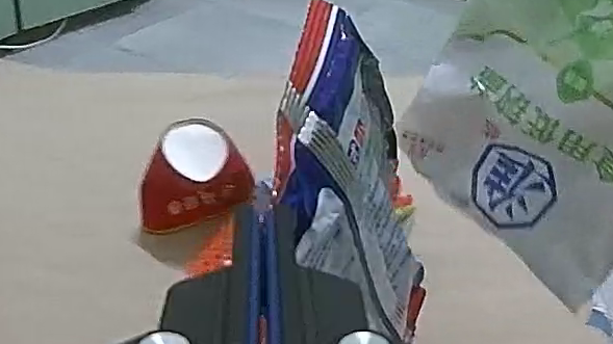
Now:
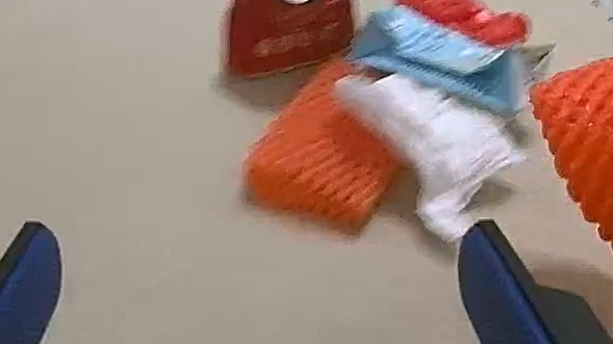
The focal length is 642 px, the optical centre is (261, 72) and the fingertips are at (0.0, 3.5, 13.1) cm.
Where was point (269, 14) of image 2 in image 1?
[175, 185]
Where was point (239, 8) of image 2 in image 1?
[150, 182]
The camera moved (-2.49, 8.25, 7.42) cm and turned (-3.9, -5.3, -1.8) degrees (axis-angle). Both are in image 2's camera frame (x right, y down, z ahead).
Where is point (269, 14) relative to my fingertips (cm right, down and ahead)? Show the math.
Match in image 1: (175, 185)
Lens distortion: small
Without the rotation = (175, 185) rotated by (3.9, 5.3, 1.8) degrees = (233, 138)
Parallax in y = 138 - 14 = 124 px
Pixels from centre = 138 - 72 = 66 px
Depth = (focal length * move down - pixels from centre * move ahead) / parallax = (642 * 8.25 - 66 * 7.42) / 124 = (5296.5 - 489.72) / 124 = 4806.78 / 124 = 38.8 cm
Right of the camera = (x - centre x) * depth / focal length = (269 - 261) * 38.8 / 642 = 0.5 cm
Down from the camera = (y - centre y) * depth / focal length = (14 - 72) * 38.8 / 642 = -3.5 cm
Offset = (right, down, depth) - fingertips = (0.5, -3.5, 38.8) - (0.0, 3.5, 13.1) = (0.5, -7.0, 25.7) cm
If I closed now, would that point be between the fingertips? no
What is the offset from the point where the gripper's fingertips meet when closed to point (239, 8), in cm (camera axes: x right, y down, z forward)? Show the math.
Match in image 1: (150, 182)
Lens distortion: small
Without the rotation = (150, 182) rotated by (3.9, 5.3, 1.8) degrees = (208, 134)
Parallax in y = 134 - 8 = 126 px
Pixels from centre = 134 - 72 = 62 px
Depth = (focal length * move down - pixels from centre * move ahead) / parallax = (642 * 8.25 - 62 * 7.42) / 126 = (5296.5 - 460.04) / 126 = 4836.46 / 126 = 38.4 cm
Right of the camera = (x - centre x) * depth / focal length = (239 - 261) * 38.4 / 642 = -1.3 cm
Down from the camera = (y - centre y) * depth / focal length = (8 - 72) * 38.4 / 642 = -3.8 cm
Offset = (right, down, depth) - fingertips = (-1.3, -3.8, 38.4) - (0.0, 3.5, 13.1) = (-1.3, -7.3, 25.3) cm
If I closed now, would that point be between the fingertips? no
